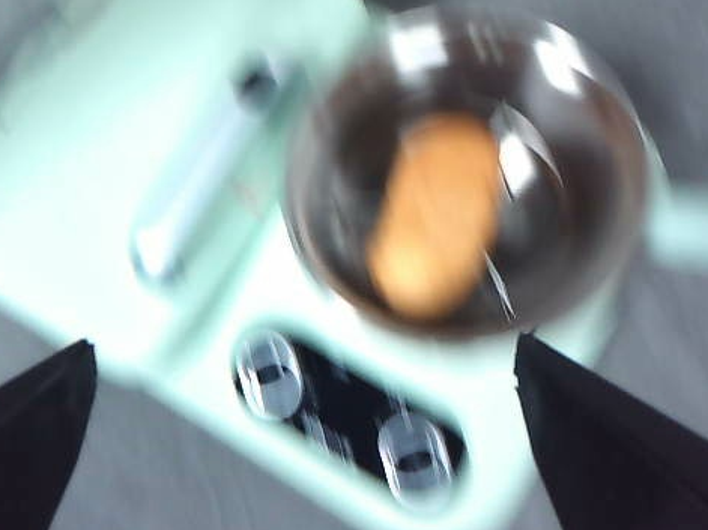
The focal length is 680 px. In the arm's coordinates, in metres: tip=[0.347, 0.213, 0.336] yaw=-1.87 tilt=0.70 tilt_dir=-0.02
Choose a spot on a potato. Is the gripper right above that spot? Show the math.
Potato: pixel (436, 210)
Going straight down, the gripper lands at: (408, 390)
Error right in the picture ~ 0.022 m
Error up in the picture ~ 0.073 m
Picture right, in the arm's axes = (cos(yaw), sin(yaw)) = (cos(-1.87), sin(-1.87)) = (-0.295, -0.956)
Picture up, in the arm's axes = (-sin(yaw), cos(yaw)) = (0.956, -0.295)
Move = error right * picture right + error up * picture up = 0.022 * (-0.295, -0.956) + 0.073 * (0.956, -0.295) = (0.063, -0.043) m
Target = tip + move = (0.347, 0.213) + (0.063, -0.043) = (0.410, 0.170) m
Distance to move = sqrt(0.063**2 + (-0.043)**2) = 0.076 m
Lined up (within 0.02 m)? 0.076 >= 0.02, so no
